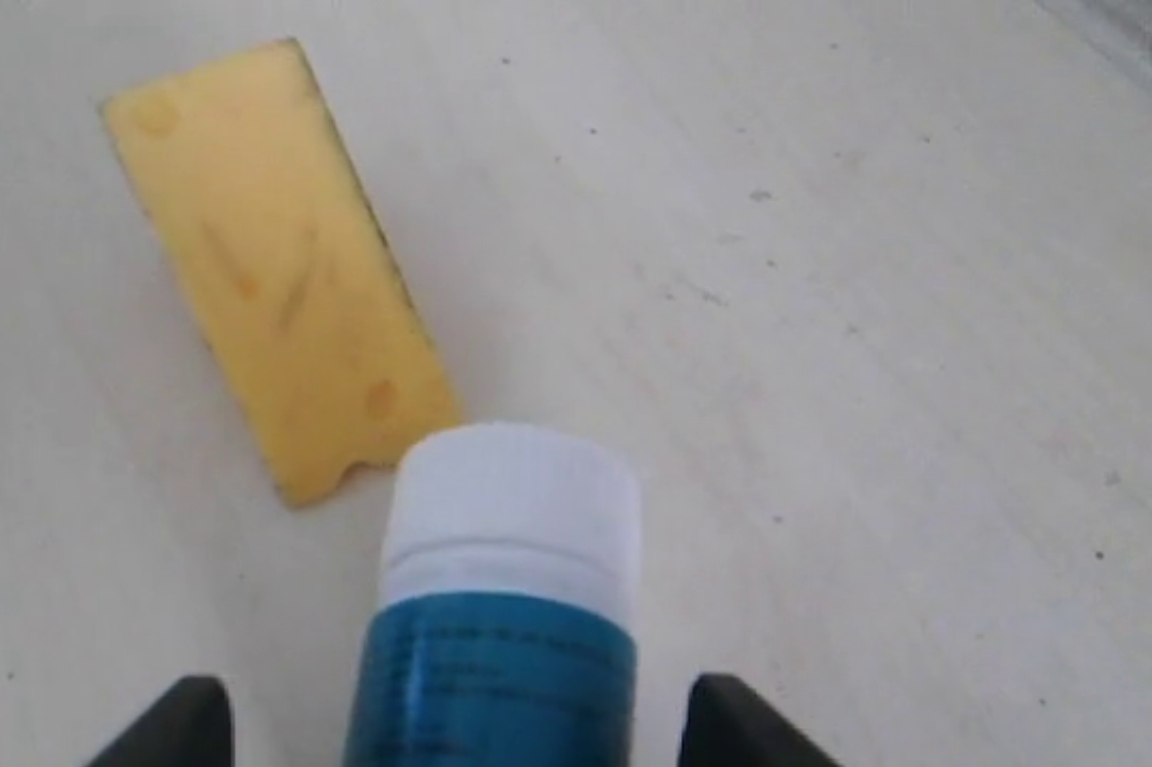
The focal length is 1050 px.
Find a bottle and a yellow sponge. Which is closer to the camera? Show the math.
Bottle: at (490, 727), depth: about 10.9 cm
Yellow sponge: at (274, 257), depth: about 17.0 cm
Depths: 10.9 < 17.0
Answer: bottle
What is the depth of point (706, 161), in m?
0.219
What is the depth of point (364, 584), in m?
0.173
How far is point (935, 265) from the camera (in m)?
0.202
